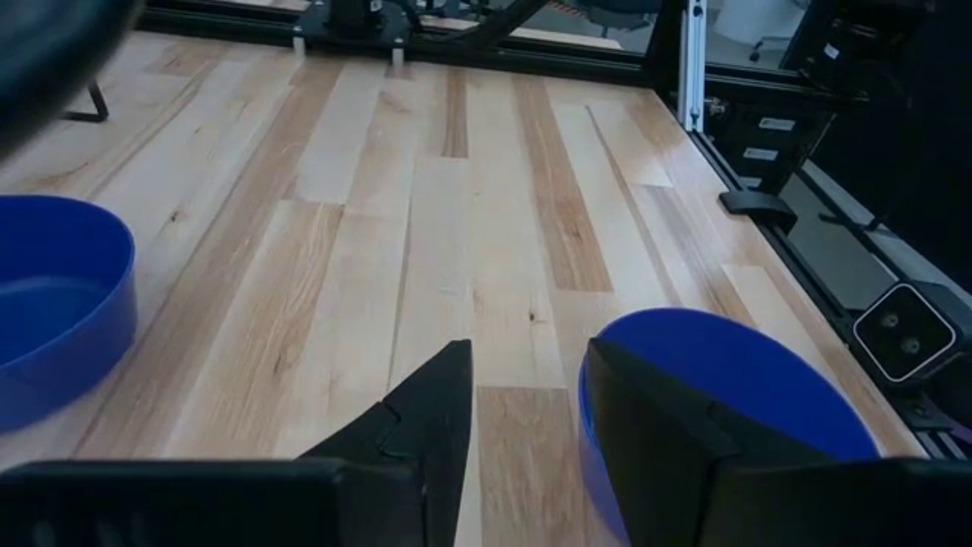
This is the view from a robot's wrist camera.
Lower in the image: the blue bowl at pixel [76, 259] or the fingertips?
The fingertips are lower in the image.

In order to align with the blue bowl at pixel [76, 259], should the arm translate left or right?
Left, that's it.

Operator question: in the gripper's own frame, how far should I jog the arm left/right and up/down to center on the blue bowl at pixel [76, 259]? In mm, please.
It's 227 millimetres left and 22 millimetres down.

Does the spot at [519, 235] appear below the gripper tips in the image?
No.

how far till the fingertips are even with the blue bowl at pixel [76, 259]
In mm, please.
Around 145 millimetres forward.

